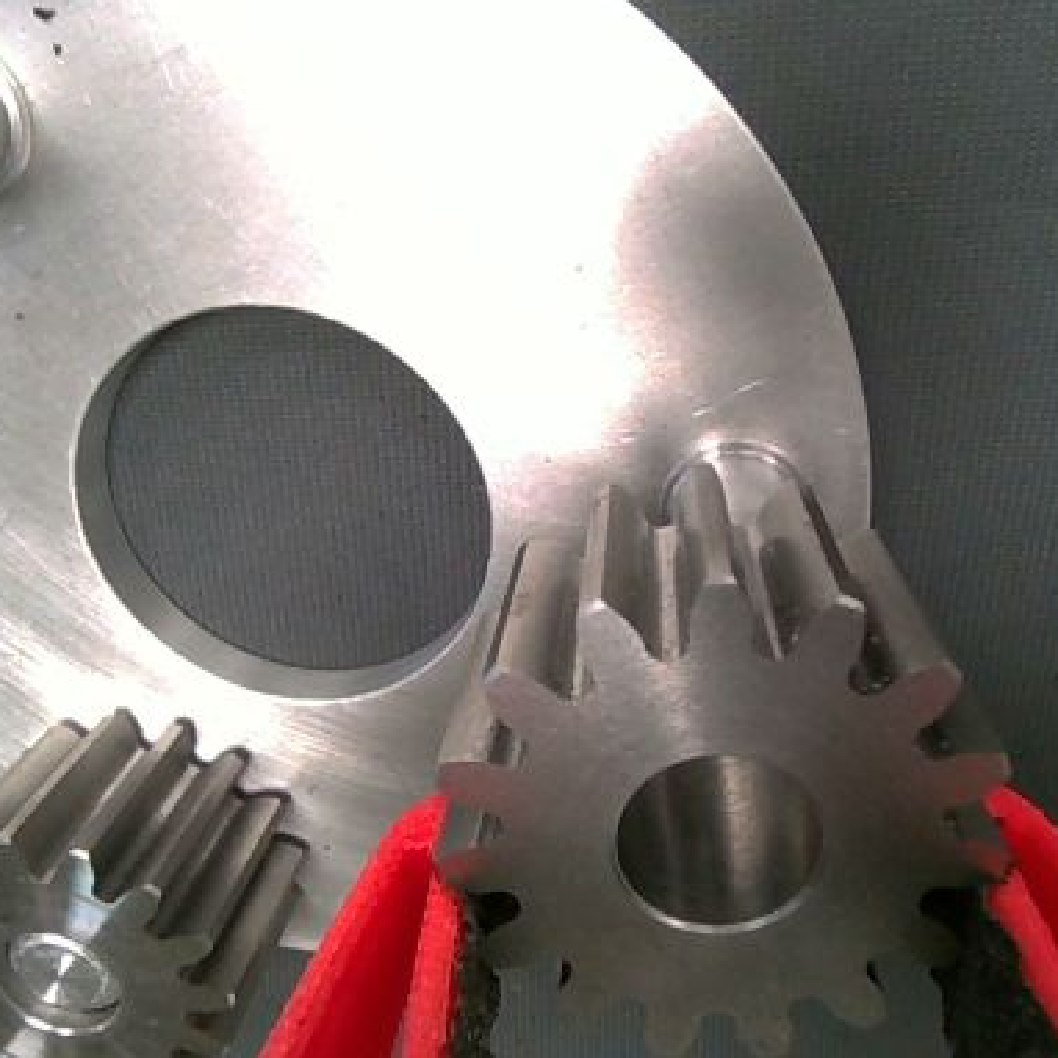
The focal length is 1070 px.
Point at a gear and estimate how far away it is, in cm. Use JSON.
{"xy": [776, 835], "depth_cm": 8.2}
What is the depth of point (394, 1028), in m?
0.08
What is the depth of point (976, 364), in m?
0.12
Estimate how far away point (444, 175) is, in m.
0.11
